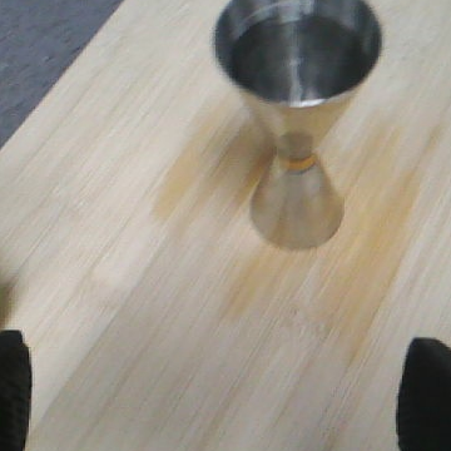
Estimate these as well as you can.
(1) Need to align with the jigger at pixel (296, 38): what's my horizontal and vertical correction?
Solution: Right 0.026 meters; up 0.052 meters.
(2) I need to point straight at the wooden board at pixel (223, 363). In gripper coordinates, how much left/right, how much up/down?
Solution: Right 0.003 meters; down 0.075 meters.
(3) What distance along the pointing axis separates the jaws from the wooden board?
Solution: 0.110 meters.
